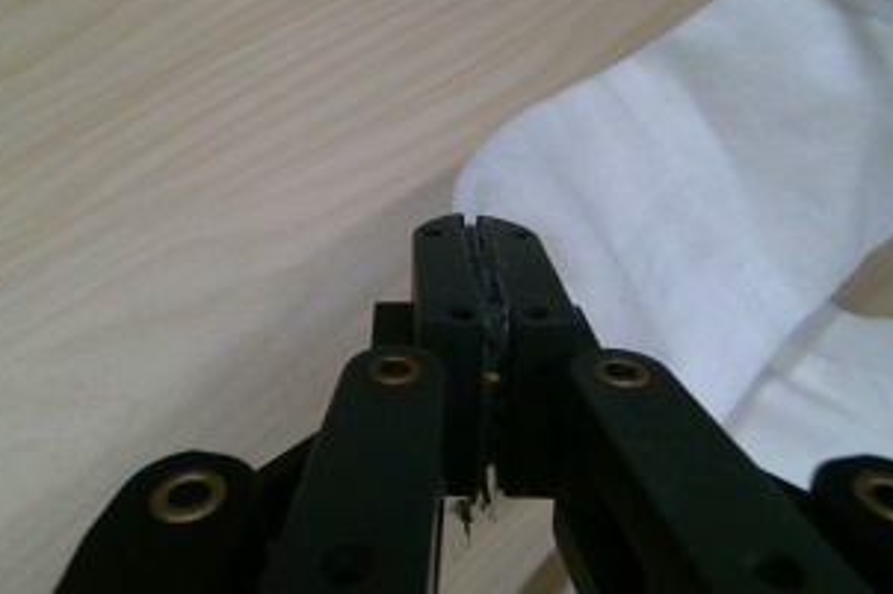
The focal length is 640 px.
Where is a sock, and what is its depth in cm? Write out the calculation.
Position in the image: (788, 134)
Endpoints: (679, 27), (868, 251)
Apparent size = √((868 - 679)² + (251 - 27)²) = 293 px
Real size ≈ 7.6 cm
Depth = focal length × real size / apparent size = 640 × 7.6 / 293 = 16.6 cm
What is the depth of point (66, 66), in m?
0.198
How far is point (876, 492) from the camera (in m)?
0.060
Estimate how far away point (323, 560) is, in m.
0.051
